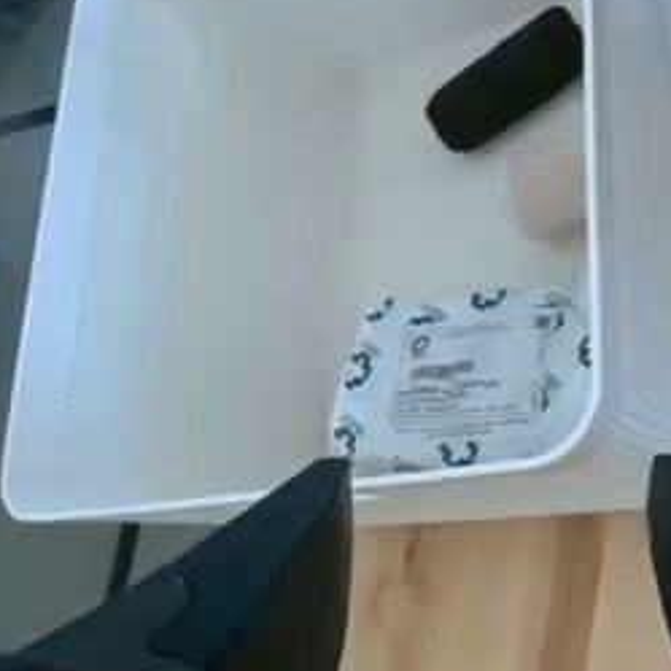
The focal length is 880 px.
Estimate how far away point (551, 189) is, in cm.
52.2
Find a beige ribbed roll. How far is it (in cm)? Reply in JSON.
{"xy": [548, 179], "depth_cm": 52.5}
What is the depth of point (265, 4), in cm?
57.5
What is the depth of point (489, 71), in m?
0.554
